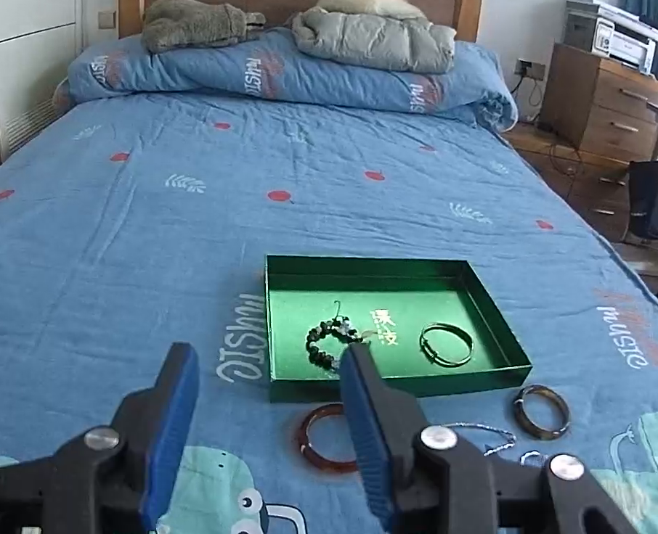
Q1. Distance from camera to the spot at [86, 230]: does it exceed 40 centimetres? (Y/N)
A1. Y

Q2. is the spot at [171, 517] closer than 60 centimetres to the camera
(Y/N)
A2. Y

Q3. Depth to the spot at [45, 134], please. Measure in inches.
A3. 38.6 inches

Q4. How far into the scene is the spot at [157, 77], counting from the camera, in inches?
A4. 49.6 inches

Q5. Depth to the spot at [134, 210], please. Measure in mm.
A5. 702 millimetres

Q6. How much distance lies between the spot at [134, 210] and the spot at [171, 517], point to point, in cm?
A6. 53.4 centimetres

